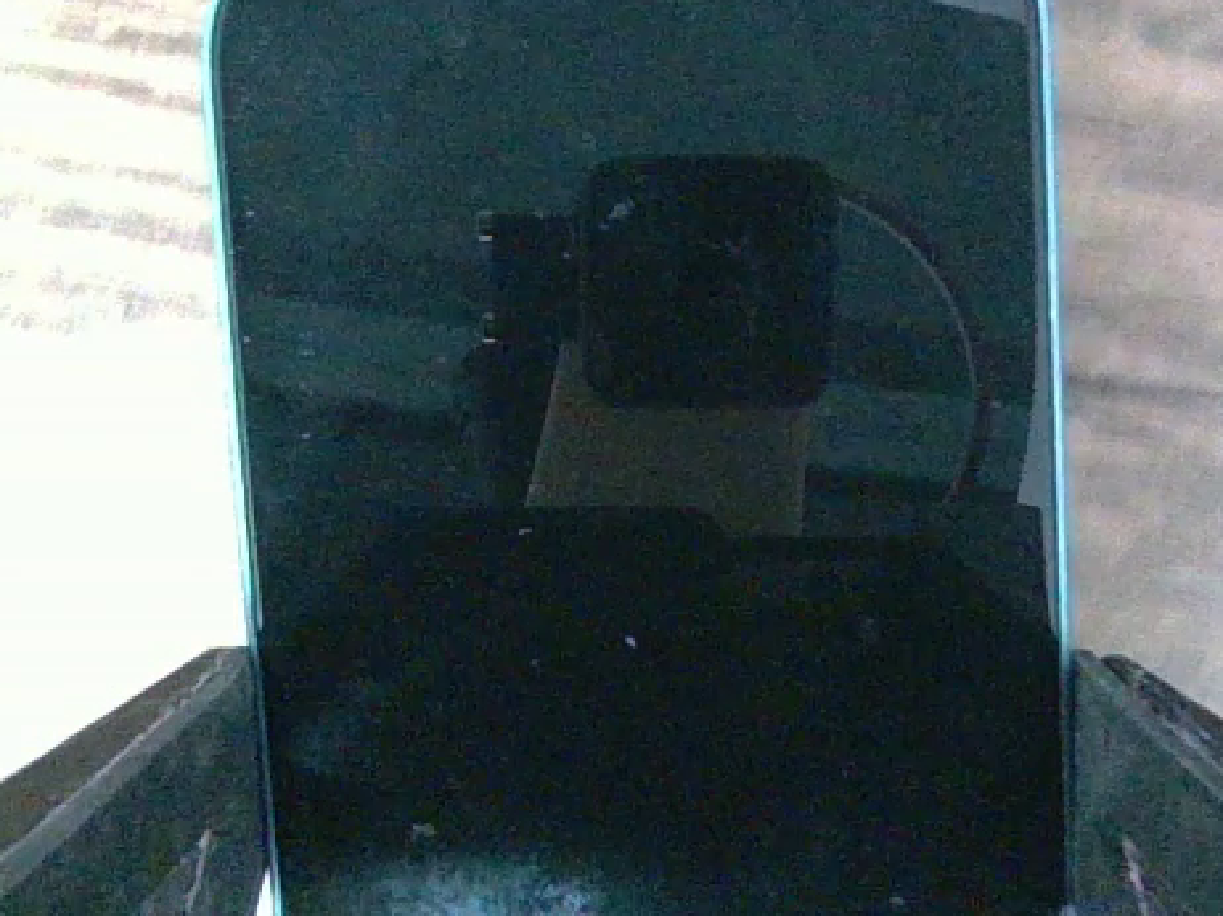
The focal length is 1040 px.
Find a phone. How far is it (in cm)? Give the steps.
Location: (636, 205)
Endpoints: (241, 451), (1058, 423)
Size in pixels = sqrt((1058 - 241)**2 + (451 - 423)**2) = 817 px
Real size ~ 6.9 cm
Depth = focal length * real size / size in pixels = 1040 * 6.9 / 817 = 8.8 cm
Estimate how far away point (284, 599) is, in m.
0.09
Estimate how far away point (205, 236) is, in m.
0.10
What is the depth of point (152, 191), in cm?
10.3
